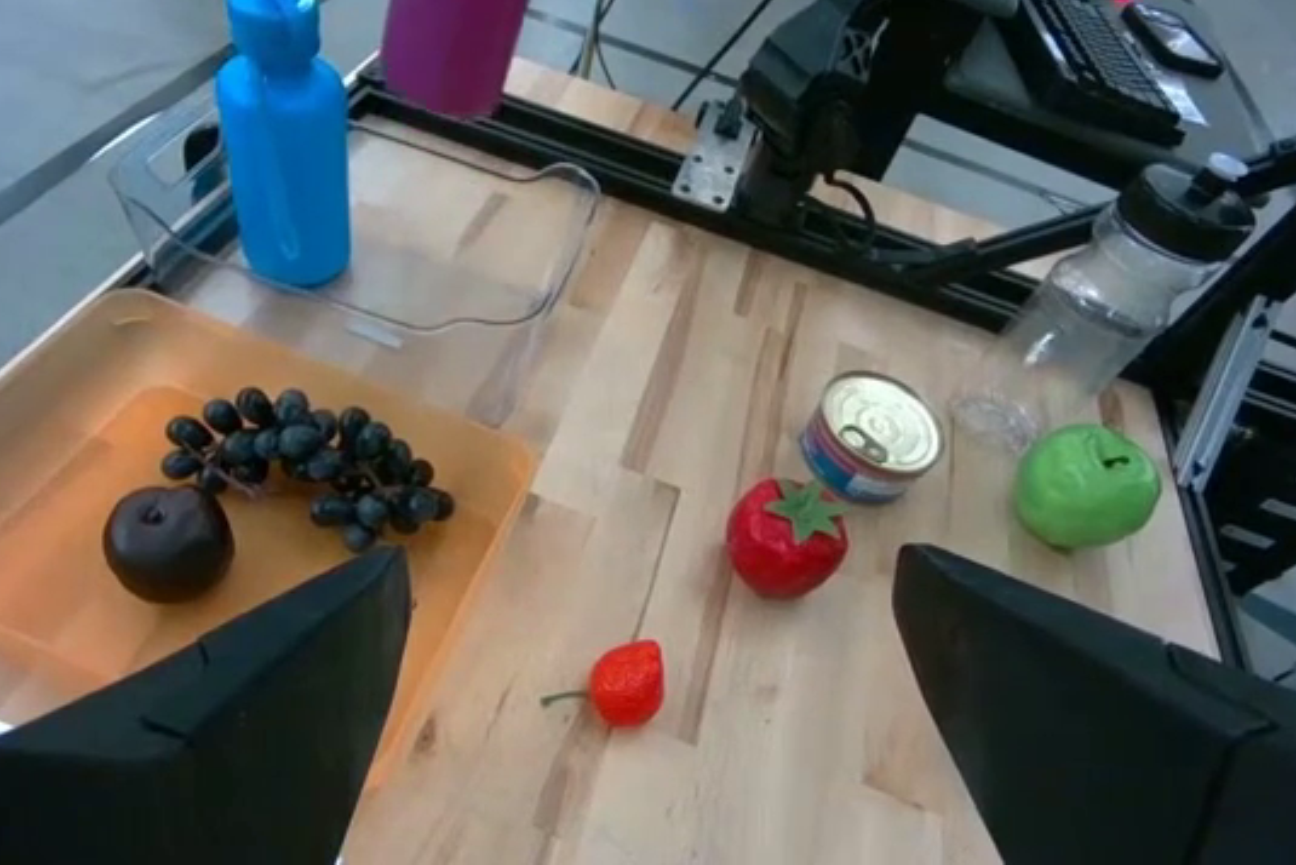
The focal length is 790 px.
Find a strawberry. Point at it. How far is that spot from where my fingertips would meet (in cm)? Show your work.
Where the fingertips would meet: pixel (660, 573), depth ≈ 11.0 cm
Strawberry: pixel (628, 682), depth ≈ 37.7 cm
Ahead = object depth - fingertip depth = 37.7 - 11.0 = 26.7 cm
Right of the fingertips ≈ 0.9 cm
Down from the fingertips ≈ 9.9 cm
Distance = √(ahead² + right² + down²) = √(26.7² + 0.9² + 9.9²) = 28.5 cm
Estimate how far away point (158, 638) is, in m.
0.378
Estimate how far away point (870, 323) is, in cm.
64.8
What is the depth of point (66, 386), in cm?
42.3
